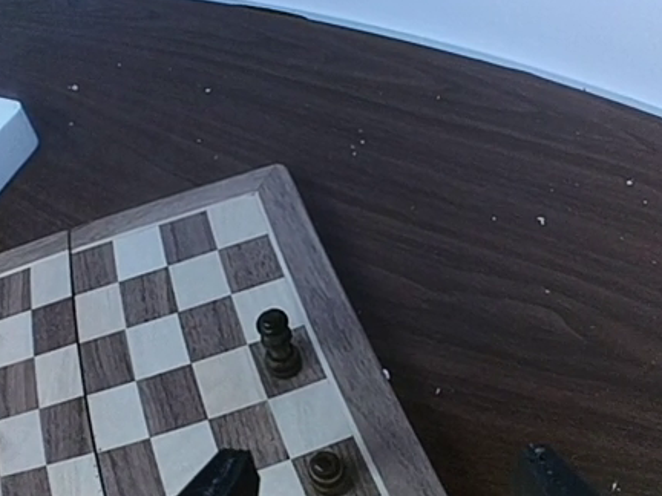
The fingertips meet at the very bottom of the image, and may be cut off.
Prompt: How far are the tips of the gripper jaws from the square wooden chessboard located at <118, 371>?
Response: approximately 190 mm

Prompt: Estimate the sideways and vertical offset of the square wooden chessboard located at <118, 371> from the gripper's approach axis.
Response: left: 130 mm / down: 83 mm

